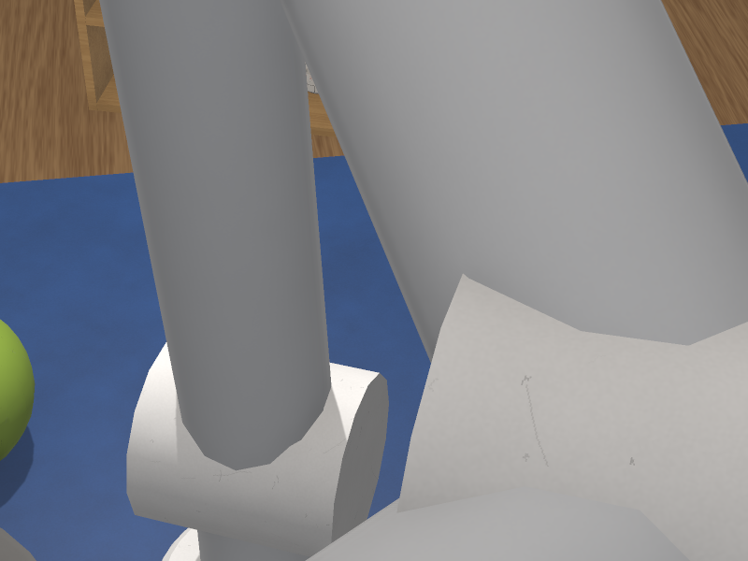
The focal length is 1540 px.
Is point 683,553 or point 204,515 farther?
point 204,515

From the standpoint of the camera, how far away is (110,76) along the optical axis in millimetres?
2338

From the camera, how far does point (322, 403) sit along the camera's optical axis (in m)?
0.517

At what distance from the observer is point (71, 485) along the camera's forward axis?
0.684 meters

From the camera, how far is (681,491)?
0.616 ft

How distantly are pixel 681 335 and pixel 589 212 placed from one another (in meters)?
0.020

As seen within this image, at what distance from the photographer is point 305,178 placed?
1.461ft

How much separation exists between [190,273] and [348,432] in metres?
0.094

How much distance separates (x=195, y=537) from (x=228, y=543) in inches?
2.67

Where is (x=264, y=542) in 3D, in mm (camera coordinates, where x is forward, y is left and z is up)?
(535, 38, -91)

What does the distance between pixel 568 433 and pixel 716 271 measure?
31 mm

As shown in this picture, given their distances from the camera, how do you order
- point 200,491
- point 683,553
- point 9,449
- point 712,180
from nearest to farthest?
point 683,553, point 712,180, point 200,491, point 9,449

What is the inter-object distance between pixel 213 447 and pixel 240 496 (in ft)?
0.067

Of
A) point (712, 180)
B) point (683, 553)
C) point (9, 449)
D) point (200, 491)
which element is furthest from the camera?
point (9, 449)

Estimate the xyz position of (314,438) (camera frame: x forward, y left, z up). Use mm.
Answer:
(516, 20, -53)

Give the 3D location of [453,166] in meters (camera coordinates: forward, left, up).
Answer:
(0.210, -0.011, 0.016)

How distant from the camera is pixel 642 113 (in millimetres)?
208

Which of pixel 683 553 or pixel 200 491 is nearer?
pixel 683 553

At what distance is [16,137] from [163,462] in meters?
1.796

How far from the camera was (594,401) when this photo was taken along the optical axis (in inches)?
7.64

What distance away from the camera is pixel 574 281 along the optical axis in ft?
0.662

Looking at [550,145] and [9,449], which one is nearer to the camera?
[550,145]

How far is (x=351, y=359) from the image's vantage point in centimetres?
74.8
